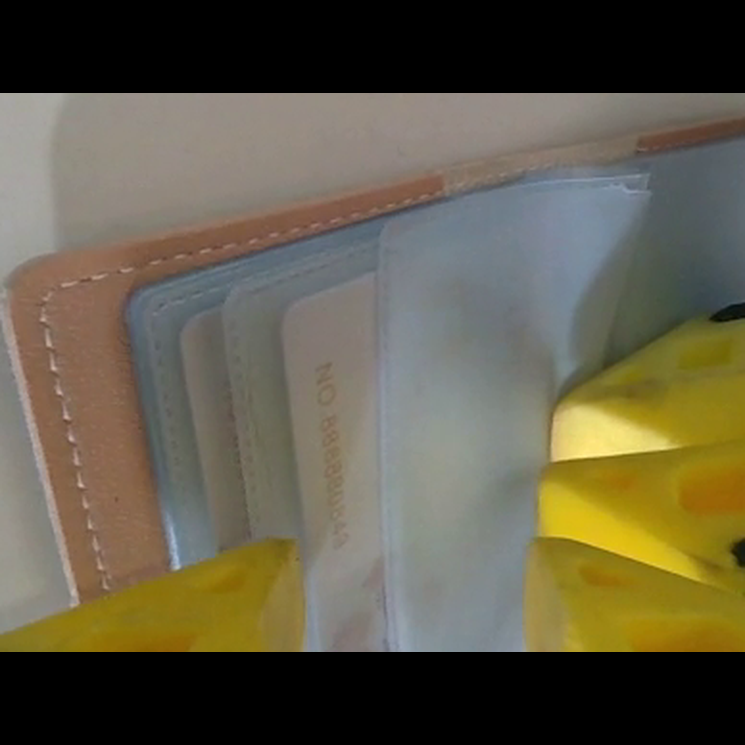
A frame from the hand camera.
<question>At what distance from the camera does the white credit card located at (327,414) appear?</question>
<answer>I'd say 102mm.</answer>
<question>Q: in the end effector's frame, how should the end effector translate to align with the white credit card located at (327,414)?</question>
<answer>12mm to the left and 13mm up to line up with the white credit card located at (327,414).</answer>
